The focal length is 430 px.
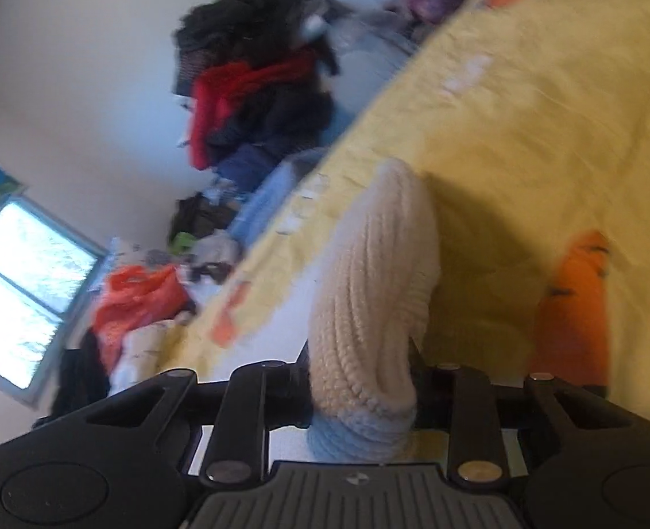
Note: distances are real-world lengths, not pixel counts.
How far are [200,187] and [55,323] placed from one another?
129.3 cm

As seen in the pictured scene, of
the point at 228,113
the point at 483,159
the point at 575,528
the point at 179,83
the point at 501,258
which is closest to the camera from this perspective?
the point at 575,528

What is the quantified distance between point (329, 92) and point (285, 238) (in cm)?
127.1

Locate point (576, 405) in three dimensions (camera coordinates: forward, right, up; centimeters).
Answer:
(7.5, 5.2, -3.0)

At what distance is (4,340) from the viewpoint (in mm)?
1872

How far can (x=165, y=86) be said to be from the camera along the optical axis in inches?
87.97

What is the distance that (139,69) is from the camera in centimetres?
216.4

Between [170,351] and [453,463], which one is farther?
[170,351]

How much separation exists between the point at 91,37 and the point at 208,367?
243.7cm

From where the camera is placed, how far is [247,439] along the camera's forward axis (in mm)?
69

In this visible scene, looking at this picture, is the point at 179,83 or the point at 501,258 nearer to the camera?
the point at 501,258

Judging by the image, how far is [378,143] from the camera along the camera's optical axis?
44.9 centimetres

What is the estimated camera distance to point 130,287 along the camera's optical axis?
1.016 meters

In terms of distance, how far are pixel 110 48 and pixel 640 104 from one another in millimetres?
2677

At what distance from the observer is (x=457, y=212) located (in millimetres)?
261

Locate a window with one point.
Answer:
[6, 287]

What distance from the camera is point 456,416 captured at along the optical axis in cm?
7.6

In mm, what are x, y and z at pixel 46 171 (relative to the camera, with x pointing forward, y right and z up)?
(2453, -1945, 615)
